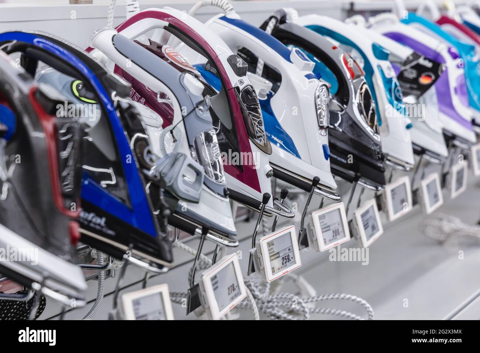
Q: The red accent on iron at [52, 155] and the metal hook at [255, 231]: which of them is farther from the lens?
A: The metal hook.
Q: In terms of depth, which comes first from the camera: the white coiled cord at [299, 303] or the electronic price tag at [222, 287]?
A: The electronic price tag.
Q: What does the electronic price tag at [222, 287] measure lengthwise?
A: 2.9 inches.
